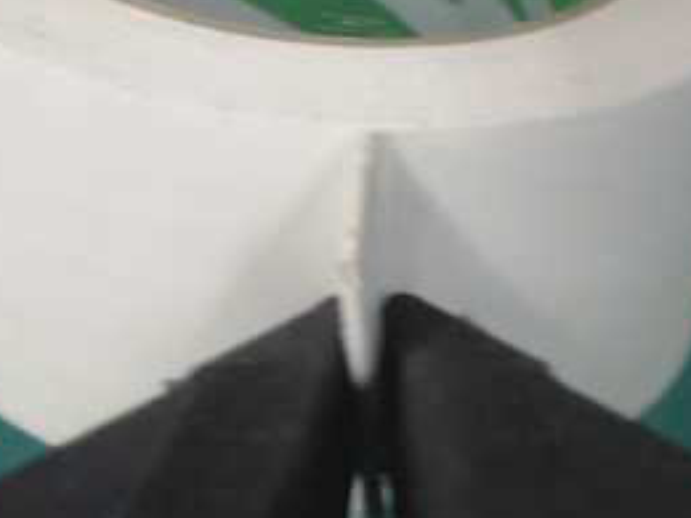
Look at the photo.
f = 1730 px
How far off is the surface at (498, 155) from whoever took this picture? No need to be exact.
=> 17 cm
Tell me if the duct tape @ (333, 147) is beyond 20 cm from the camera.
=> no
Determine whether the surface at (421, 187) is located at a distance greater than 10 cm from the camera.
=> yes
